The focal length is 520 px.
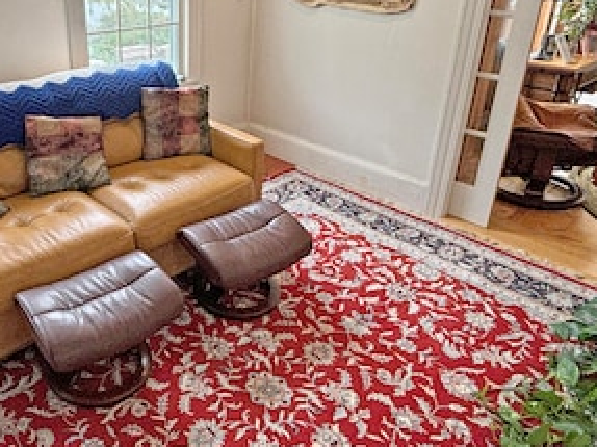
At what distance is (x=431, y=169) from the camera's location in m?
3.35

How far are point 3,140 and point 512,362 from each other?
237cm

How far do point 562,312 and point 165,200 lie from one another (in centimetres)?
183

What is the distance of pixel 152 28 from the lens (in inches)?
127

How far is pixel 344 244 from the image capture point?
3025mm

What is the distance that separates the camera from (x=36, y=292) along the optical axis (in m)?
1.80

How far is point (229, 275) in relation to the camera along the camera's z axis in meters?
2.13

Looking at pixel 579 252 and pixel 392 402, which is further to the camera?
pixel 579 252

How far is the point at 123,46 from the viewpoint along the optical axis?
309 cm

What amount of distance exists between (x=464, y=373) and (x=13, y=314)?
1748mm

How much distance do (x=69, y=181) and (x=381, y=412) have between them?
1621 mm

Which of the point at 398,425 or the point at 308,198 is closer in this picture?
the point at 398,425

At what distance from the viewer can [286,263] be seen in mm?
2304

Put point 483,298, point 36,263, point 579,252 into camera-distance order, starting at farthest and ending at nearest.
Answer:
point 579,252, point 483,298, point 36,263

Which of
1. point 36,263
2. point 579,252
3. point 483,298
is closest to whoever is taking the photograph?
point 36,263

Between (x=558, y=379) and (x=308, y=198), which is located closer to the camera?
(x=558, y=379)

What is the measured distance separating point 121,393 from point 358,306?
114cm

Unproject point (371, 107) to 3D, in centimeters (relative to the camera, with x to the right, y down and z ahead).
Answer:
(42, -77, 347)

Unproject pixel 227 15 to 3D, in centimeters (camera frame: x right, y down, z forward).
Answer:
(-52, -150, 358)

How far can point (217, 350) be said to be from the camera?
220 centimetres

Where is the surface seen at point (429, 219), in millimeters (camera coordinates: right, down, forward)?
(720, -54, 3381)

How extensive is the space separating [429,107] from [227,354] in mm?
1907

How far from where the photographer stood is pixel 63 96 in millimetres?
2382
